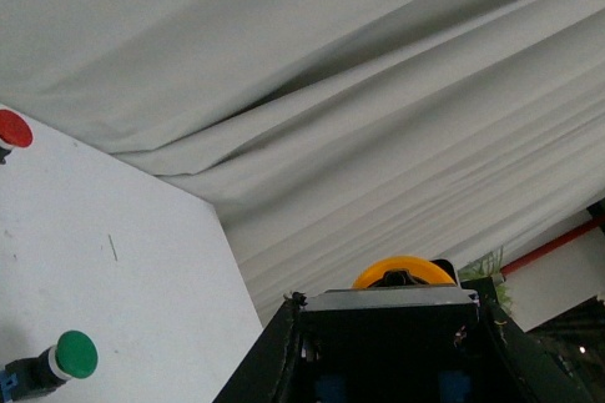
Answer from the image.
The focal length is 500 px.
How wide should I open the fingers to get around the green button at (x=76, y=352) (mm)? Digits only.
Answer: 32
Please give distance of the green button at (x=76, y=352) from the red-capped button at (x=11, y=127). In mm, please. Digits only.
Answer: 209
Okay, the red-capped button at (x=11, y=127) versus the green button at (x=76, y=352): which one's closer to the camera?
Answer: green button
